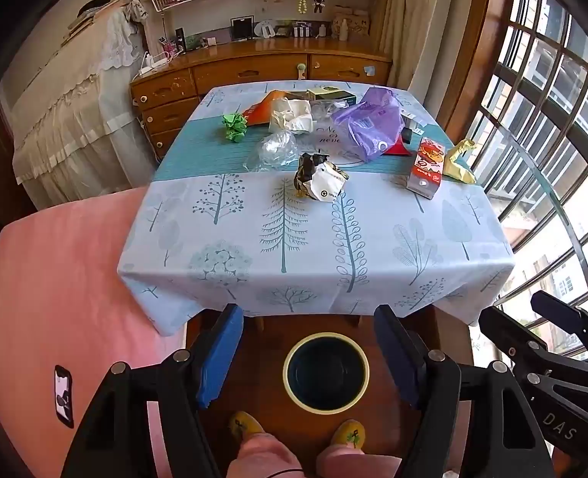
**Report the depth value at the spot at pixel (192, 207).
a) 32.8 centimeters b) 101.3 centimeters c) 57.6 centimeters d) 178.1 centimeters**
a) 32.8 centimeters

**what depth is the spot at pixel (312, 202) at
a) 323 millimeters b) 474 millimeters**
a) 323 millimeters

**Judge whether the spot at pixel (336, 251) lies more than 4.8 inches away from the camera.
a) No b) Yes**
b) Yes

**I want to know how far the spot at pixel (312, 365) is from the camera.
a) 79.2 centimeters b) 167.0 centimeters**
a) 79.2 centimeters

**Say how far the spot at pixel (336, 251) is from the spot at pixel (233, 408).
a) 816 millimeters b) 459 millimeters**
a) 816 millimeters

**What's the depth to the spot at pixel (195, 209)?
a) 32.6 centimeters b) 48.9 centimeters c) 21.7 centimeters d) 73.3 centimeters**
a) 32.6 centimeters

